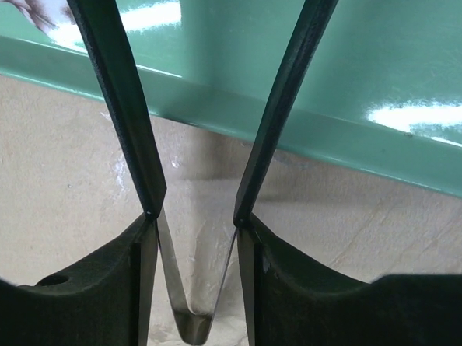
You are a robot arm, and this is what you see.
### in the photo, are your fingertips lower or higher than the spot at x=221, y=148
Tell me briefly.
The fingertips are lower in the photo.

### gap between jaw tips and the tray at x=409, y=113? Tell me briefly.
The distance from the fingertips to the tray at x=409, y=113 is 9.1 cm.

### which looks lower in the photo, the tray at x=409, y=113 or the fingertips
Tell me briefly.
In the photo, the fingertips appear lower than the tray at x=409, y=113.

